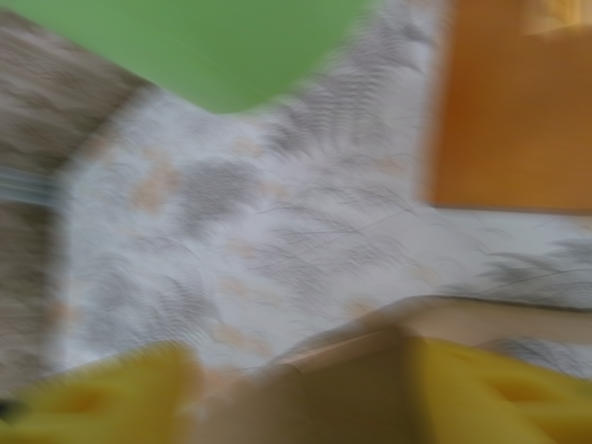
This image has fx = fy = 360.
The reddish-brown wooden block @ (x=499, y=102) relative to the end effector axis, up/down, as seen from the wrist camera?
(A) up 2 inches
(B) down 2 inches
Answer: A
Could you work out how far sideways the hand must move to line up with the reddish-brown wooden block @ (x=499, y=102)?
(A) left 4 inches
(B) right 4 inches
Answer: B
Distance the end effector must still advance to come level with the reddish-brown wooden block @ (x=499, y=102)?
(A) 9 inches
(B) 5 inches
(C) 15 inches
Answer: B
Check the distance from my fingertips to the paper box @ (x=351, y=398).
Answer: 1 inch.
